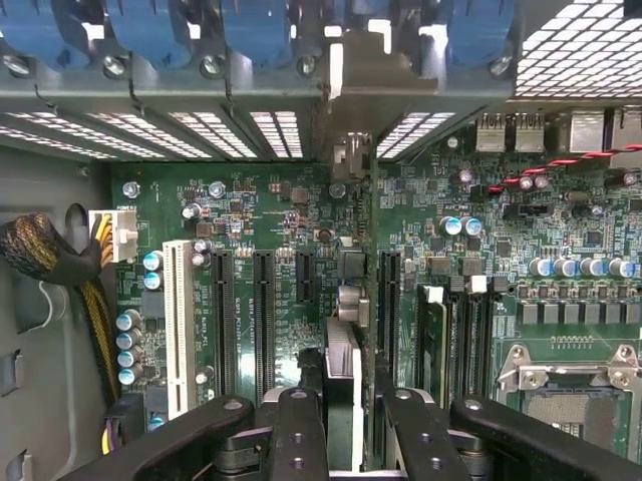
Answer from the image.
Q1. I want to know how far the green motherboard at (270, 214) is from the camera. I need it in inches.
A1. 7.6 in

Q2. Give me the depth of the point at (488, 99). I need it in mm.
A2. 88 mm

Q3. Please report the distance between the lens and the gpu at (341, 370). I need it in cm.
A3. 12.2 cm

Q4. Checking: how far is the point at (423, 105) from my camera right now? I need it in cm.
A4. 9.4 cm

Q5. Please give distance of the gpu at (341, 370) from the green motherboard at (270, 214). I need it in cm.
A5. 9.4 cm

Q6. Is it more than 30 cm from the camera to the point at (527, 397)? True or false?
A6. false

